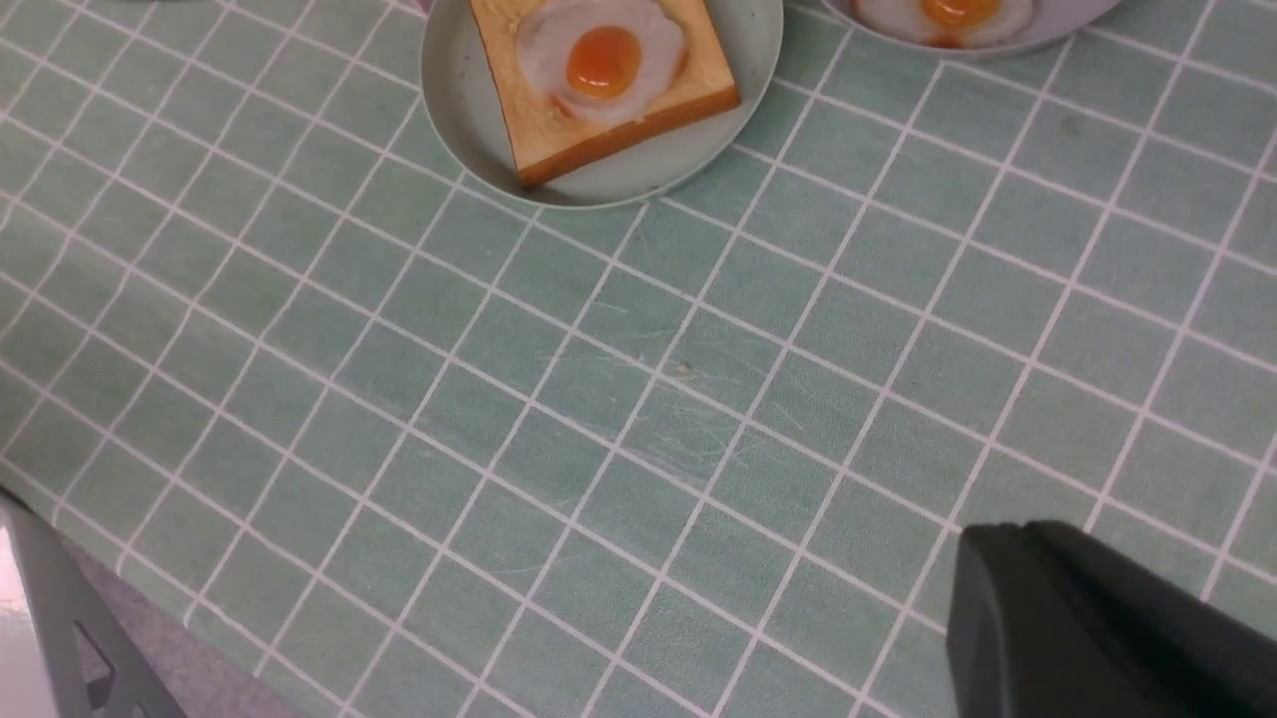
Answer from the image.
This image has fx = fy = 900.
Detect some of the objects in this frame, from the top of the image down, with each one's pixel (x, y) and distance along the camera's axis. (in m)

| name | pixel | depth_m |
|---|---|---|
| fried egg | [602, 62] | 0.449 |
| white plate | [460, 96] | 0.489 |
| bread slice | [547, 144] | 0.453 |

